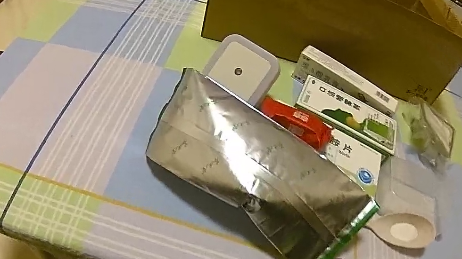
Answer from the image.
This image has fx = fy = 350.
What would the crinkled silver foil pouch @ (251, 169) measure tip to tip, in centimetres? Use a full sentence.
Based on the photo, the length of the crinkled silver foil pouch @ (251, 169) is estimated at 19.7 cm.
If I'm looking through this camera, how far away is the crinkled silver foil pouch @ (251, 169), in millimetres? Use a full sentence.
The crinkled silver foil pouch @ (251, 169) sits 271 mm from the camera.
